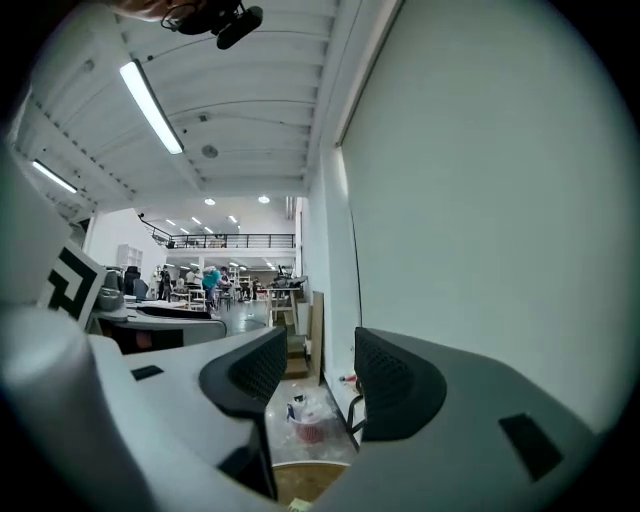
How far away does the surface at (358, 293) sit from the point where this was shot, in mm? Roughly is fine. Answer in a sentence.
It's roughly 1181 millimetres from the lens.

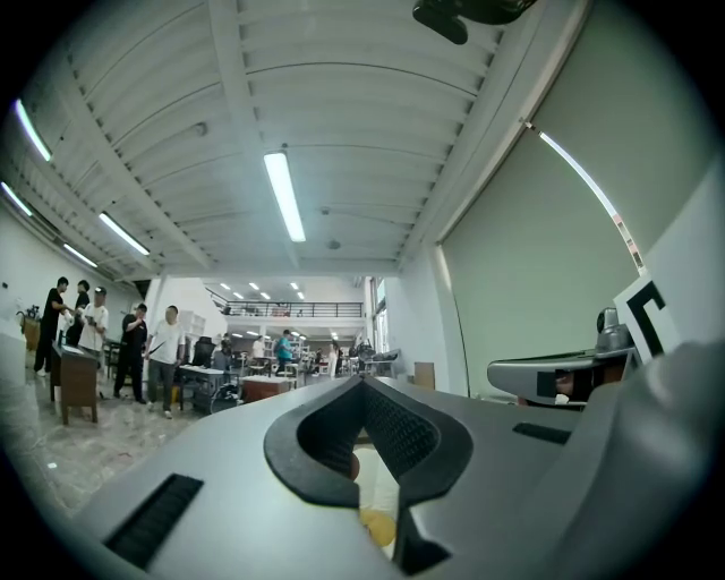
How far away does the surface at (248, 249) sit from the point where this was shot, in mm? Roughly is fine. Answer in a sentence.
It's roughly 2557 millimetres from the lens.

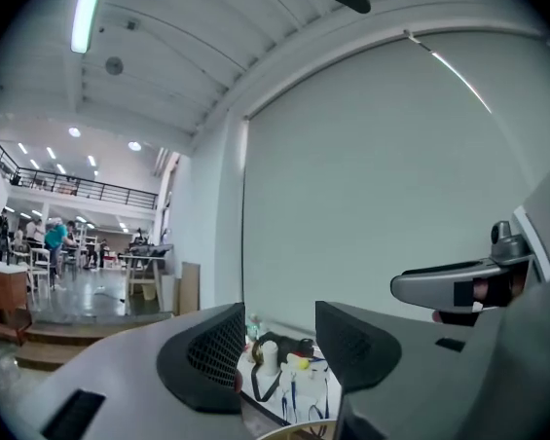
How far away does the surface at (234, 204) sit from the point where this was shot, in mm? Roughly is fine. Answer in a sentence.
It's roughly 1216 millimetres from the lens.

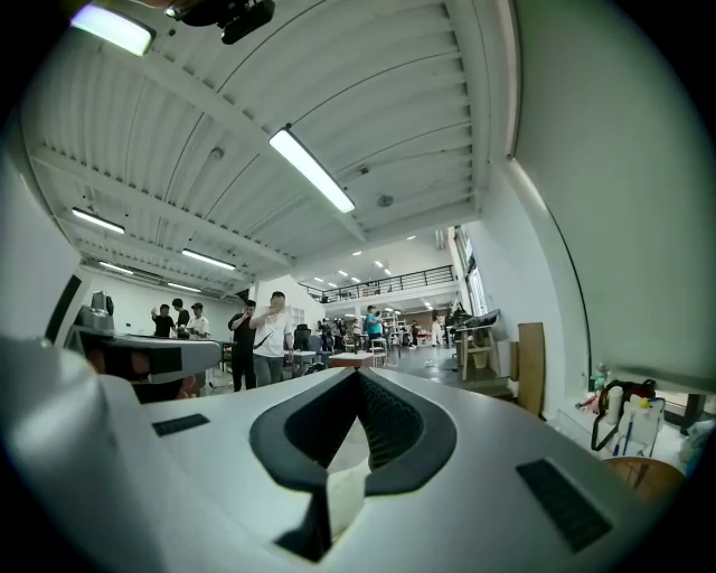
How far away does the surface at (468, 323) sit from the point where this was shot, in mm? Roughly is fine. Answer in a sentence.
It's roughly 2125 millimetres from the lens.

